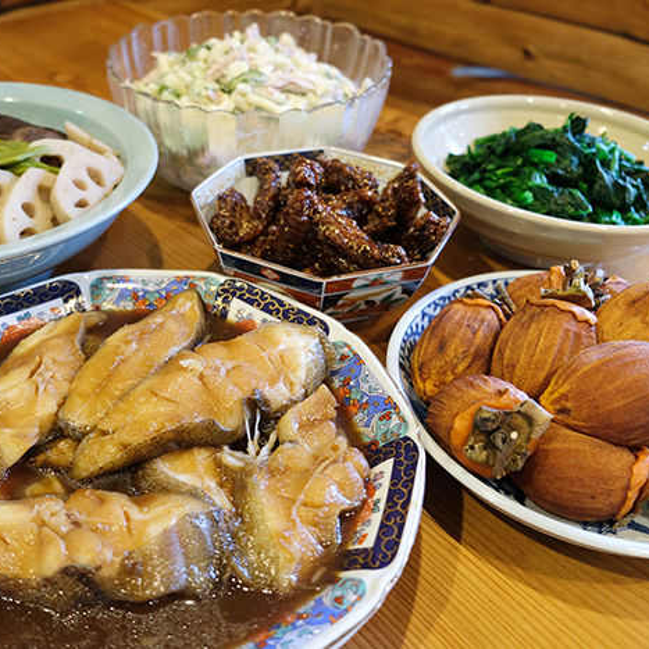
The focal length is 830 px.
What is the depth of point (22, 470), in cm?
39.6
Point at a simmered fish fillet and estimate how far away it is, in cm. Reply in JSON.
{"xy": [70, 545], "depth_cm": 34.4}
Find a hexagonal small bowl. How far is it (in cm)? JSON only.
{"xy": [310, 286], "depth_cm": 46.0}
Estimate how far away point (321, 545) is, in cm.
36.5
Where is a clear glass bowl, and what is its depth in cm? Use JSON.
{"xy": [253, 128], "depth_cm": 57.5}
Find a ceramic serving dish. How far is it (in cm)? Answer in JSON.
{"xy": [509, 499], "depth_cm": 38.2}
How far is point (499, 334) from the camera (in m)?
0.430
